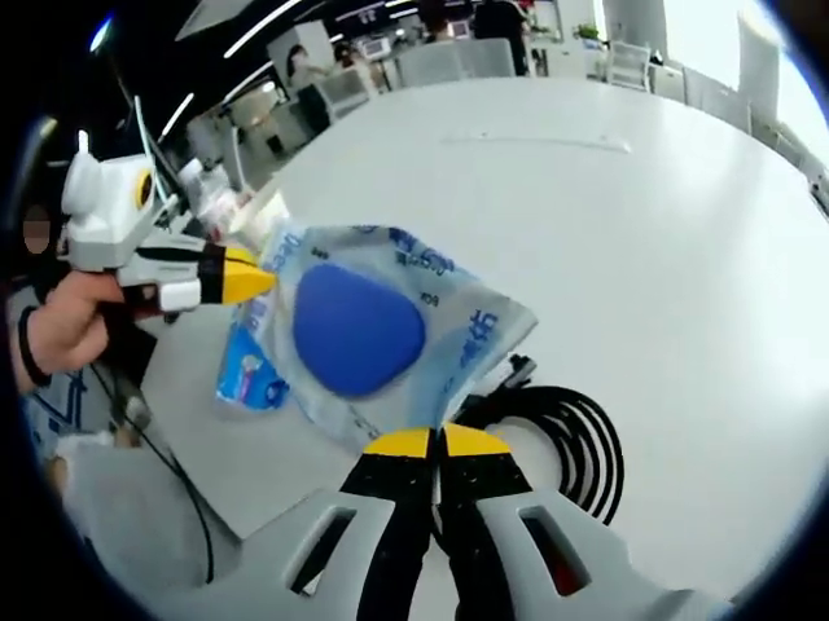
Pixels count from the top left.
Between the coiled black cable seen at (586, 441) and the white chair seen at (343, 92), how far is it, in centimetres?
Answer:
Around 279.6 cm, point to point.
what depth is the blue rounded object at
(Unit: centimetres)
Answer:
About 15.6 cm from the camera.
